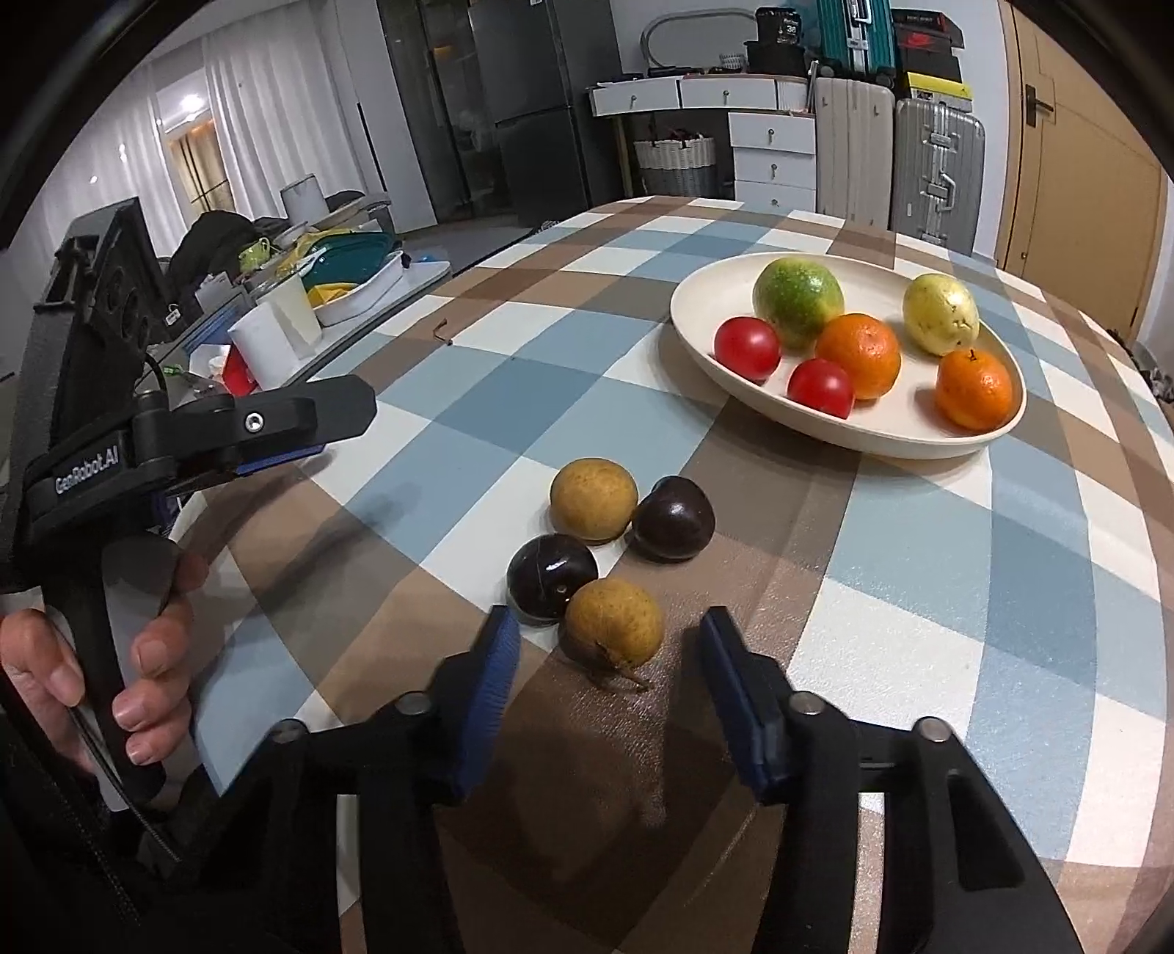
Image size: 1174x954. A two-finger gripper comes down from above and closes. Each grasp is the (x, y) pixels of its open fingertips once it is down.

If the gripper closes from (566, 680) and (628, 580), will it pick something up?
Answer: Yes

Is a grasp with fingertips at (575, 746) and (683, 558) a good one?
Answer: Yes

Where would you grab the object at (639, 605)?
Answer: [[580, 701], [658, 582]]

